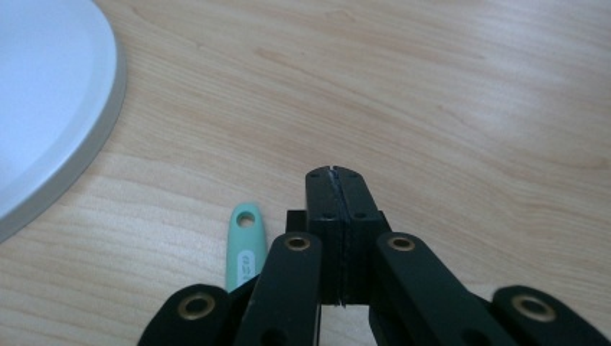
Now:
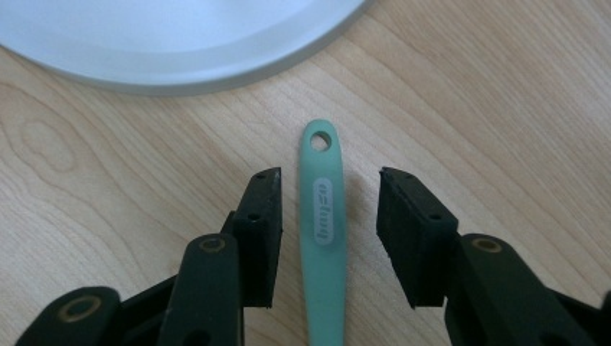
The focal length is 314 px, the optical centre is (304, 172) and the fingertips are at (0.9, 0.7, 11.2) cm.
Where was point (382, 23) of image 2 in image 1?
[117, 152]
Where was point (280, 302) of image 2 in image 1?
out of view
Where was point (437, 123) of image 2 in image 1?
[187, 204]
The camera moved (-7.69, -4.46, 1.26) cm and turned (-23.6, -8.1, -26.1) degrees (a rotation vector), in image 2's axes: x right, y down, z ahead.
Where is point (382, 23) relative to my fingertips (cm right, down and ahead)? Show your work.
Match in image 1: (117, 152)
Lens distortion: small
Corrected for the turn = (117, 152) rotated by (23.6, 8.1, 26.1) degrees = (206, -62)
Parallax in x = 206 - 382 = -176 px
Pixels from centre = 206 - 304 = -98 px
Depth = (focal length * move right - pixels from centre * move ahead) / parallax = (314 * (-7.69) - (-98) * 1.26) / (-176) = (-2414.66 - (-123.48)) / (-176) = -2291.18 / (-176) = 13.0 cm
Right of the camera = (x - centre x) * depth / focal length = (382 - 304) * 13.0 / 314 = 3.2 cm
Down from the camera = (y - centre y) * depth / focal length = (23 - 172) * 13.0 / 314 = -6.2 cm
From the fingertips = (right, down, depth) - fingertips = (3.2, -6.2, 13.0) - (0.9, 0.7, 11.2) = (2.3, -6.9, 1.8) cm
Between the fingers? no
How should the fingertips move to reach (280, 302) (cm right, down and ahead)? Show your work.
Match in image 1: out of view, so can't triangulate
Estimated depth ≈ 12.3 cm
Right of the camera = (x - centre x) * depth / focal length = (280 - 304) * 12.3 / 314 = -0.9 cm
Down from the camera = (y - centre y) * depth / focal length = (302 - 172) * 12.3 / 314 = 5.1 cm
From the fingertips = (right, down, depth) - fingertips = (-0.9, 5.1, 12.3) - (0.9, 0.7, 11.2) = (-1.8, 4.4, 1.1) cm
Between the fingers? no
